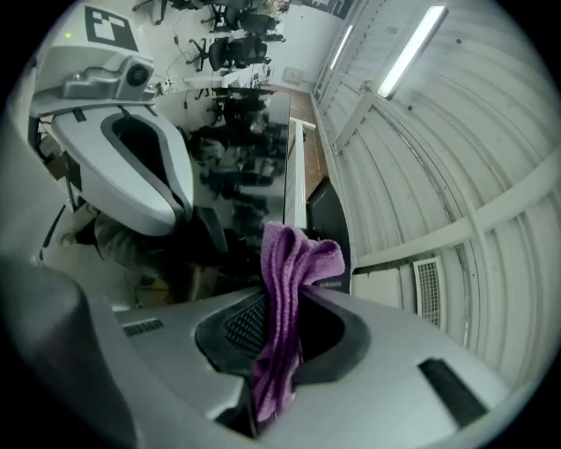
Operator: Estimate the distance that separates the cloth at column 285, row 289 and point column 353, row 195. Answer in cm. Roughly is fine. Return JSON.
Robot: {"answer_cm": 195}
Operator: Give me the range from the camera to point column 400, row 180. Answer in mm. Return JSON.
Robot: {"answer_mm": 968}
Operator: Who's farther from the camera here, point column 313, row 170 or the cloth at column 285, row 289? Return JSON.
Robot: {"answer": "point column 313, row 170"}
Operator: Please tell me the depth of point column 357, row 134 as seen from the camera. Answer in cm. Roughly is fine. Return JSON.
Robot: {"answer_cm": 166}
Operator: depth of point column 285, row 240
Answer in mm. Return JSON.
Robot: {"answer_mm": 103}
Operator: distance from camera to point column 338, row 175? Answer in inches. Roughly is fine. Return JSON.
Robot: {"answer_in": 68}
